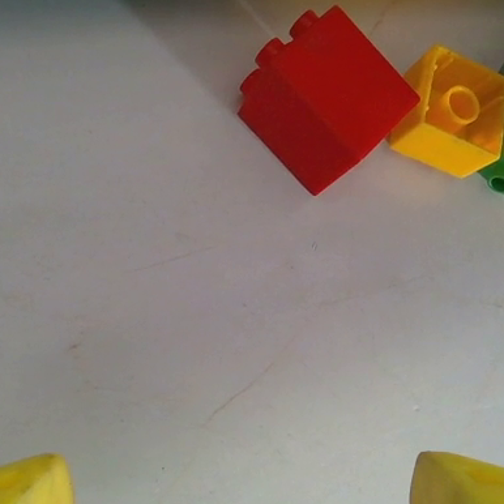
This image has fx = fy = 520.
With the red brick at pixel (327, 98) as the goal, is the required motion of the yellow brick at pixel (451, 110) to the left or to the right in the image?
Left.
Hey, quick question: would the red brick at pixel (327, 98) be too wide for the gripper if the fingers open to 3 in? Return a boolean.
False
